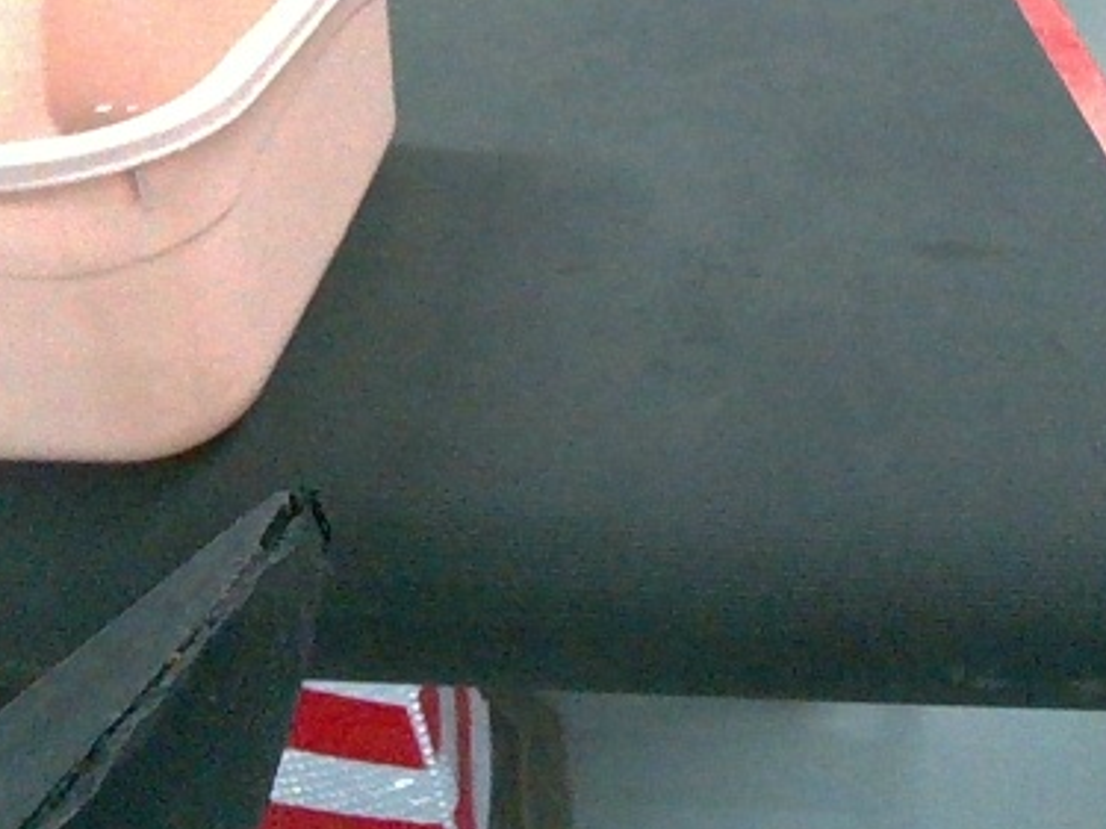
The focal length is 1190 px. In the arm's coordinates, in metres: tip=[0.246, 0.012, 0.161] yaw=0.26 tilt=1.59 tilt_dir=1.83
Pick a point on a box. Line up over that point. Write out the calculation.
Box: at (145, 175)
Where the gripper would land: below the image
Offset right in the image ≈ -0.172 m
Offset up in the image ≈ 0.244 m
Image right, in the arm's axes = (cos(yaw), sin(yaw)) = (cos(0.26), sin(0.26)) = (0.966, 0.257)
Image up, in the arm's axes = (-sin(yaw), cos(yaw)) = (-0.257, 0.966)
Move = offset right * image right + offset up * image up = -0.172 * (0.966, 0.257) + 0.244 * (-0.257, 0.966) = (-0.229, 0.192) m
Target = tip + move = (0.246, 0.012) + (-0.229, 0.192) = (0.017, 0.204) m
Distance to move = sqrt((-0.229)^2 + 0.192^2) = 0.299 m
Lined up before moving (within 0.02 m)? 0.299 >= 0.02, so no
